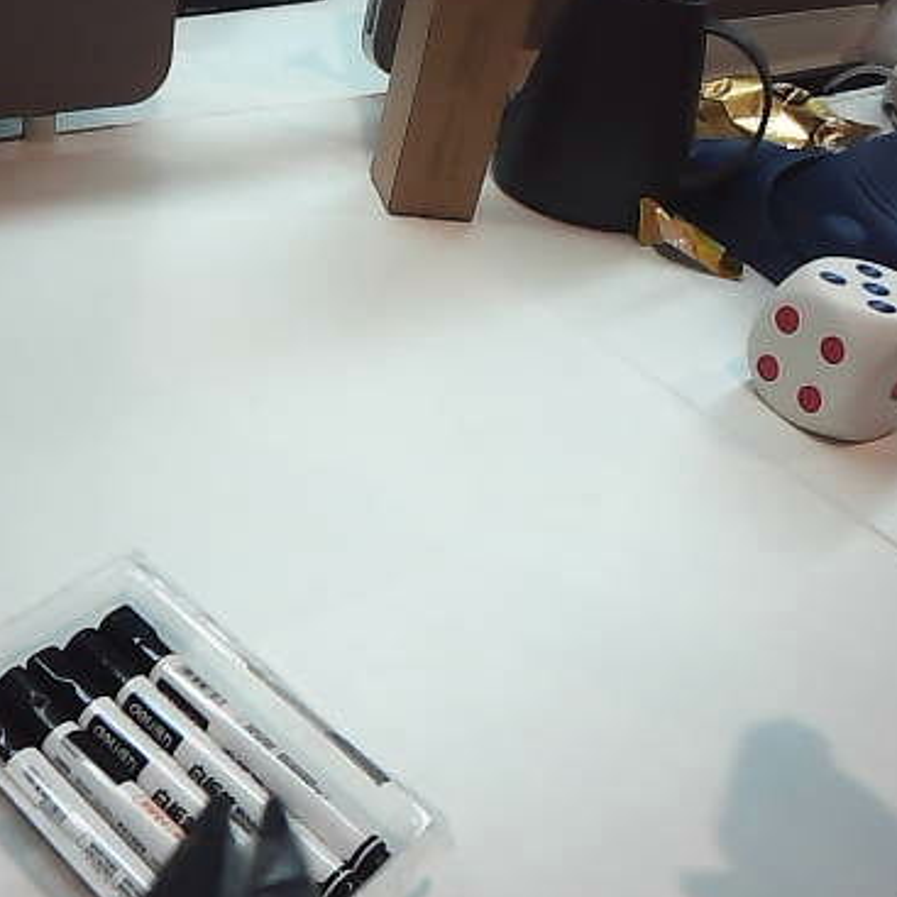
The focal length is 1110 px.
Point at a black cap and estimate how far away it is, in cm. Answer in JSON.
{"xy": [123, 626], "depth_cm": 43.4}
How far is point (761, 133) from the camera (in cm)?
86.2
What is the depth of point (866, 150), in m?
0.783
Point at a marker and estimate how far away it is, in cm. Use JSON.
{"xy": [123, 878], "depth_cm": 35.1}
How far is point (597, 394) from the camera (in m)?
0.659
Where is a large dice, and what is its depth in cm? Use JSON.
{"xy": [851, 336], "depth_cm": 62.2}
